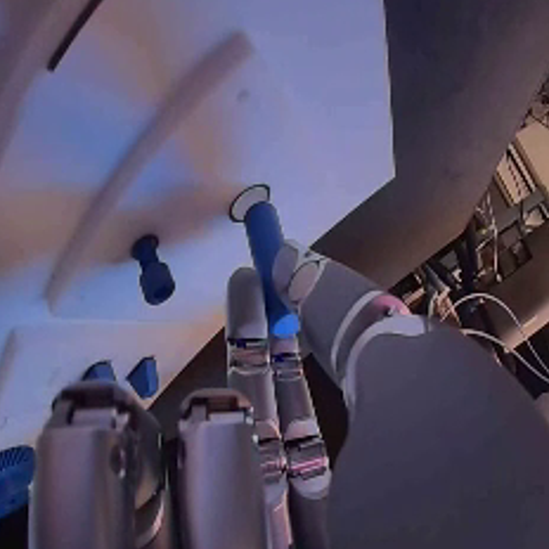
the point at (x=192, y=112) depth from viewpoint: 0.101 m
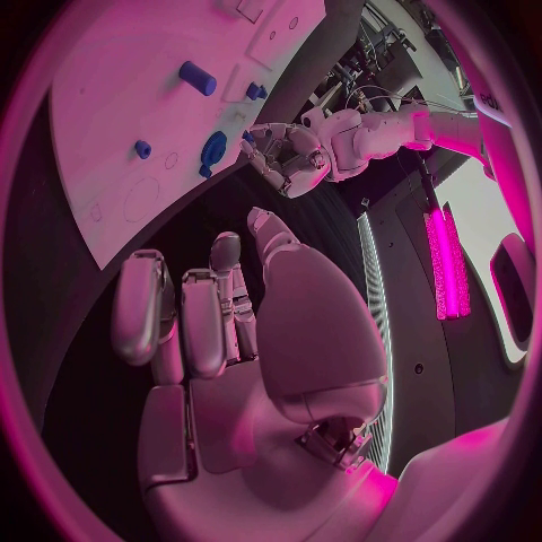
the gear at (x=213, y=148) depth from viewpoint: 0.233 m
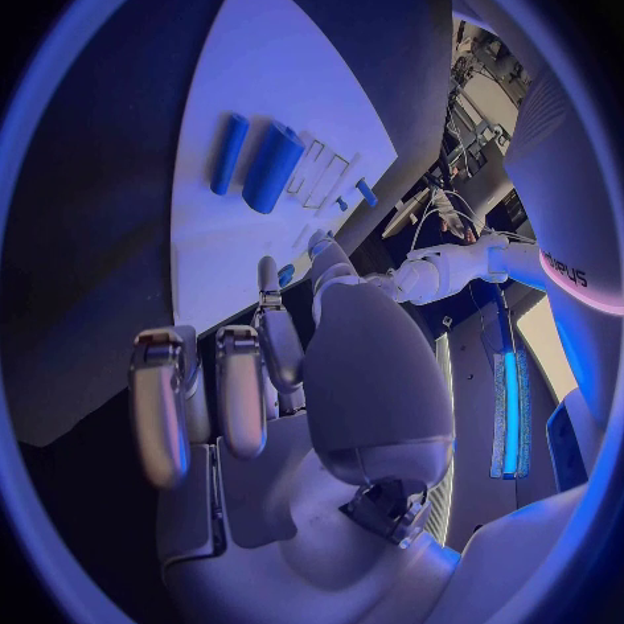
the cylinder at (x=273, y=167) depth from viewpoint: 0.116 m
